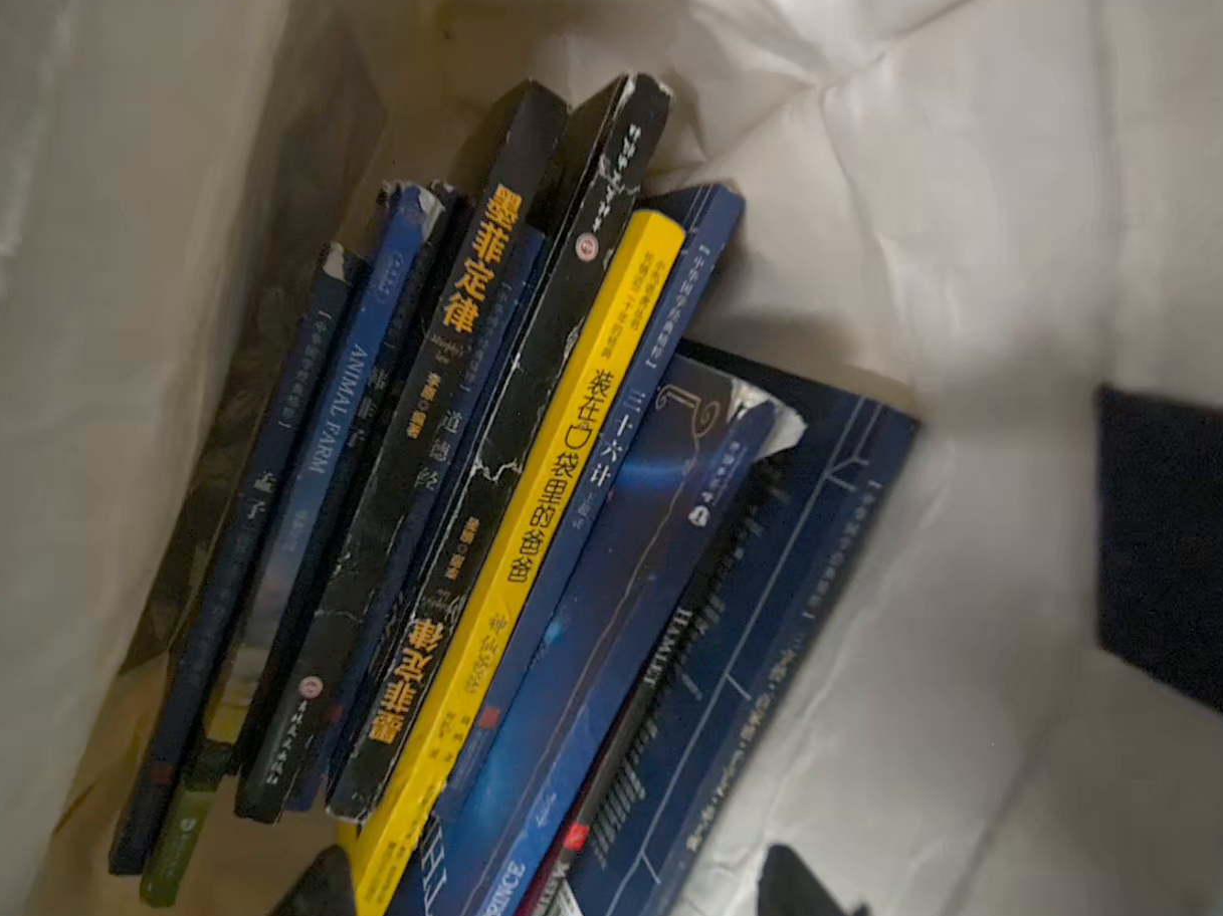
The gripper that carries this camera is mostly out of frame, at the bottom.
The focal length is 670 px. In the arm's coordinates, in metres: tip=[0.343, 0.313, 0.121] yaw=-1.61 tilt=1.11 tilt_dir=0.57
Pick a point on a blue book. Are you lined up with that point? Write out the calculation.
Blue book: pixel (829, 481)
Spot straight below the gripper: (822, 847)
Gap right in the image ≈ 0.017 m
Gap up in the image ≈ 0.070 m
Image right, in the arm's axes = (cos(yaw), sin(yaw)) = (cos(-1.61), sin(-1.61)) = (-0.039, -0.999)
Image up, in the arm's axes = (-sin(yaw), cos(yaw)) = (0.999, -0.039)
Move = gap right × image right + gap up × image up = 0.017 × (-0.039, -0.999) + 0.070 × (0.999, -0.039) = (0.069, -0.020) m
Goal = tip + move = (0.343, 0.313) + (0.069, -0.020) = (0.412, 0.293) m
Length of the move = √(0.069² + (-0.020)²) = 0.072 m
Lined up (within 0.02 m)? 0.072 ≥ 0.02, so no
